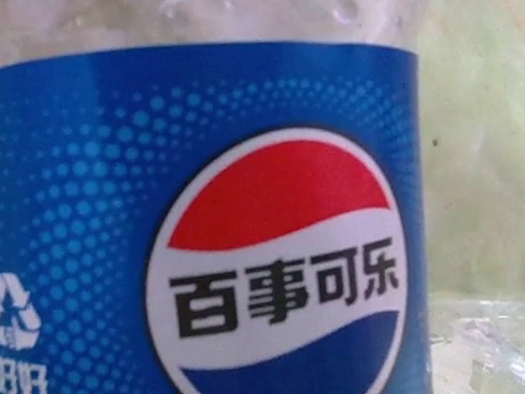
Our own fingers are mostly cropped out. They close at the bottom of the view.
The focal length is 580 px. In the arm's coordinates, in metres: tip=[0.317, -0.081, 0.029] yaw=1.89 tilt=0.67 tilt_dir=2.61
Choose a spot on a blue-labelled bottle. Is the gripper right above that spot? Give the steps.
Blue-labelled bottle: at (181, 108)
Spot straight below the gripper: (173, 362)
Gap right in the picture ~ -0.026 m
Gap up in the picture ~ 0.042 m
Picture right, in the arm's axes = (cos(yaw), sin(yaw)) = (cos(1.89), sin(1.89)) = (-0.314, 0.949)
Picture up, in the arm's axes = (-sin(yaw), cos(yaw)) = (-0.949, -0.314)
Move = gap right * picture right + gap up * picture up = -0.026 * (-0.314, 0.949) + 0.042 * (-0.949, -0.314) = (-0.032, -0.038) m
Goal = tip + move = (0.317, -0.081) + (-0.032, -0.038) = (0.285, -0.119) m
Distance to move = sqrt((-0.032)**2 + (-0.038)**2) = 0.050 m
Lined up (within 0.02 m)? 0.050 >= 0.02, so no
